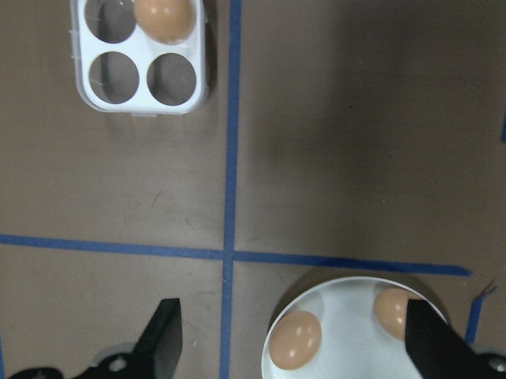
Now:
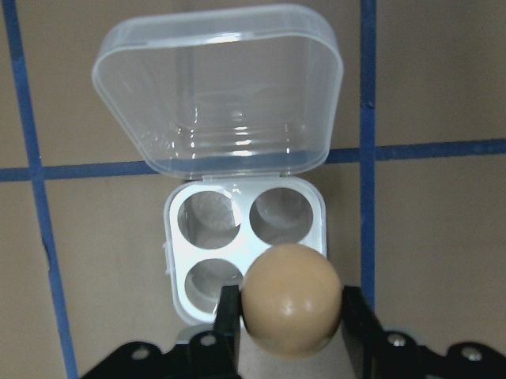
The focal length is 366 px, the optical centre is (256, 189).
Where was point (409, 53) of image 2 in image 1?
out of view
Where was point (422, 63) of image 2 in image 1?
out of view
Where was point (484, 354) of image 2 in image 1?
on the gripper
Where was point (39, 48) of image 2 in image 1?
out of view
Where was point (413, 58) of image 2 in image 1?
out of view
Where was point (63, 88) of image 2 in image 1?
out of view
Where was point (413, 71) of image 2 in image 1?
out of view
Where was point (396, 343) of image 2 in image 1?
on the gripper
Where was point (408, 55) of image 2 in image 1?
out of view
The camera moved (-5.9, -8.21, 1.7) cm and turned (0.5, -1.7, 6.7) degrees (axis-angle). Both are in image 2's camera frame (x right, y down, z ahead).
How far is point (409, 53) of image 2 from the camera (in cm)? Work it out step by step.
In image 1: out of view, so can't triangulate
Depth by eye ≈ 25.2 cm
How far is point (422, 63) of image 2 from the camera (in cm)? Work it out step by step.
In image 1: out of view, so can't triangulate
Depth by eye ≈ 25.3 cm
